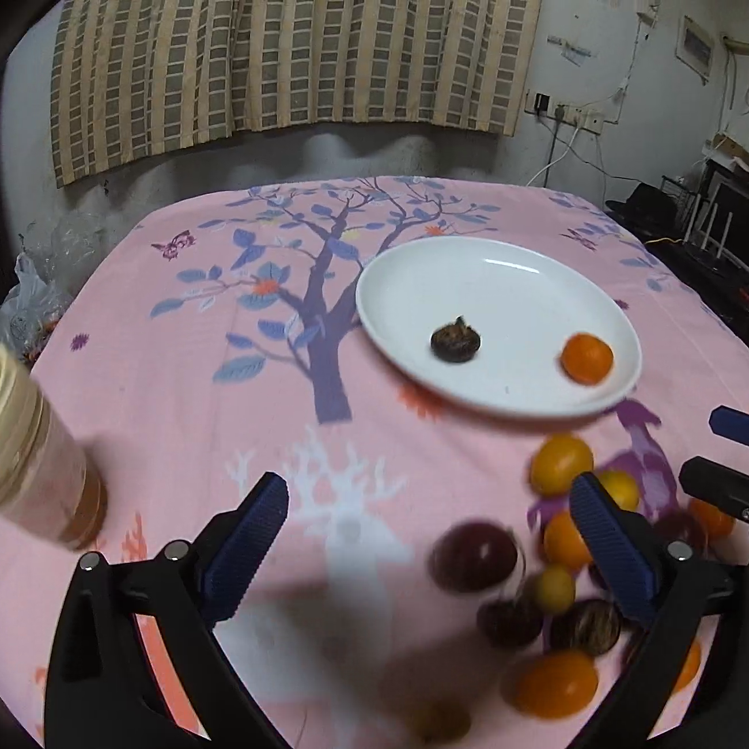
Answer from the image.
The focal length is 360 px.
- The gripper's maximum opening is 3 in. Is the dark wrinkled fruit at (x=456, y=341) too wide to go between the fingers? (Y/N)
= N
- answer left or right: which way must the white plate at (x=490, y=277) move to be horizontally centred in the image?
= left
- Relative to the dark wrinkled fruit at (x=456, y=341), how far left/right, up/down and forward/back is the white plate at (x=490, y=277), using the camera's directions? In inches, please. Count left and up and forward as positive.
= -1.8, 3.2, 4.1
